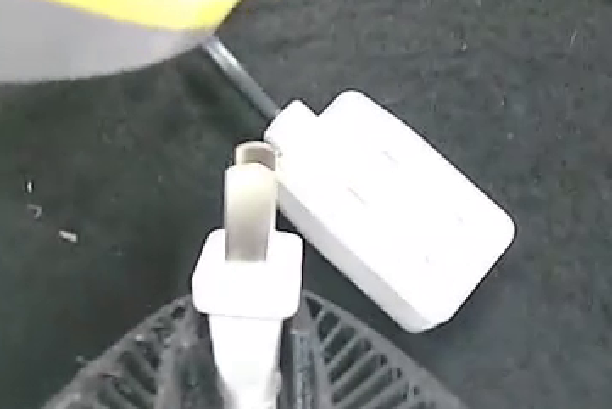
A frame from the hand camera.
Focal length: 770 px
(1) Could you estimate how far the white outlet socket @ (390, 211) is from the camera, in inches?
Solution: Approx. 6 in.
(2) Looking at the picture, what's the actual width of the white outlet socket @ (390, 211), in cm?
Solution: Approx. 3 cm.
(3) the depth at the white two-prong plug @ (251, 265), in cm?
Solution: Approx. 11 cm.
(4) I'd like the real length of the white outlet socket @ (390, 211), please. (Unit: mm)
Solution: Approx. 54 mm.
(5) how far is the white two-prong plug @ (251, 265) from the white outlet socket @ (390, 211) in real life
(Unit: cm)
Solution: Approx. 5 cm.
